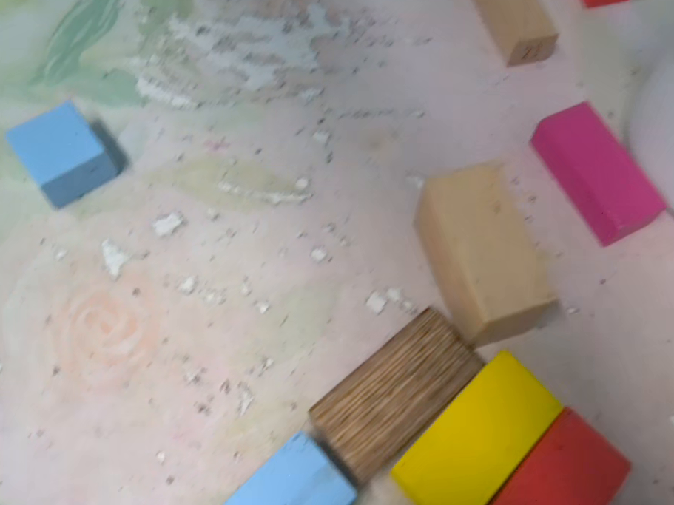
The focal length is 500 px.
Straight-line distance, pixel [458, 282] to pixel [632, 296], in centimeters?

roughly 8.7 cm

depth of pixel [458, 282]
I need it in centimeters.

roughly 18.4 cm

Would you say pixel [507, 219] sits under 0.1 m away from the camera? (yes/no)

no

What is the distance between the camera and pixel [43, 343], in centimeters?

roughly 18.9 cm

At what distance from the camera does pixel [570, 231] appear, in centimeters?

roughly 22.2 cm

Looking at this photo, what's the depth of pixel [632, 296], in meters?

roughly 0.209 m

